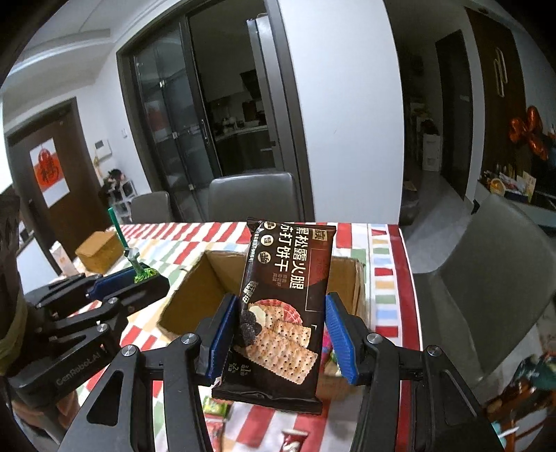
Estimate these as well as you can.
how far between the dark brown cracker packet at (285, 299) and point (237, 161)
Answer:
Approximately 371.6 cm.
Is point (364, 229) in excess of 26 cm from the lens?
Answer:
Yes.
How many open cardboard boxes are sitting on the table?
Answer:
One
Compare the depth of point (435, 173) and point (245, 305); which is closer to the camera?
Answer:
Point (245, 305).
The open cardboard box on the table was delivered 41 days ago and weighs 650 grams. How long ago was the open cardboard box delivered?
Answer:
The open cardboard box was delivered 41 days ago.
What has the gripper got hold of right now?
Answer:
It is holding a dark brown packet with a picture of round crackers on it.
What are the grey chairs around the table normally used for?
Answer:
Sitting on
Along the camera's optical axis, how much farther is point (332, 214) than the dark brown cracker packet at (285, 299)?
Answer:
Approximately 131.4 cm.
